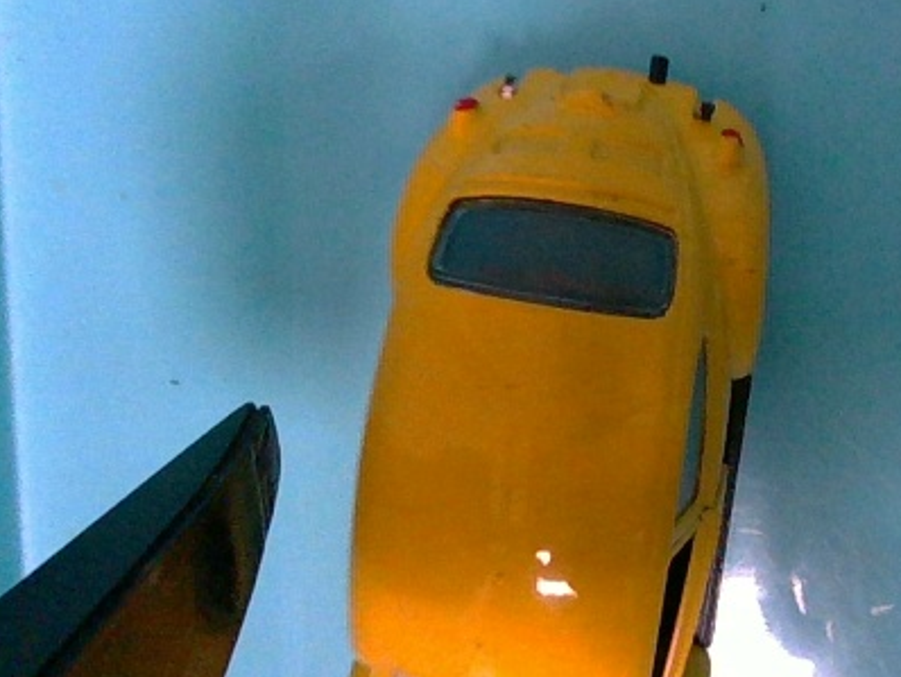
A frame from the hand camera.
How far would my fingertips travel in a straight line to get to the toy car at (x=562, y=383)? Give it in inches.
About 0.7 inches straight-line.
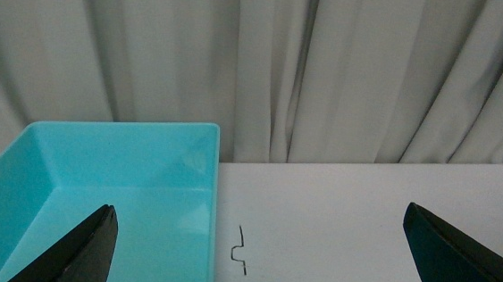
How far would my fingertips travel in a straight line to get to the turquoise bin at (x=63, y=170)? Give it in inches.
About 17.5 inches straight-line.
